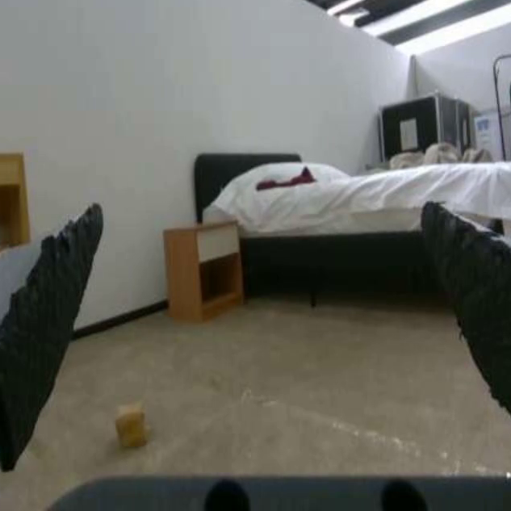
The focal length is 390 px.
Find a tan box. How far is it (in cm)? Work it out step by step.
Location: (131, 425)
Endpoints: (115, 429), (146, 423)
Apparent size = sqrt((146 - 115)^2 + (429 - 423)^2) = 32 px
Real size: about 9.0 cm
Distance = focal length * real size / apparent size = 390 * 9.0 / 32 = 109.7 cm
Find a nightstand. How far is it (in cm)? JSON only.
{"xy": [204, 269], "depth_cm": 248.8}
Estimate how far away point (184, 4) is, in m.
3.074
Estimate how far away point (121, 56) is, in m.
2.650
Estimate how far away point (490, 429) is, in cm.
102.7
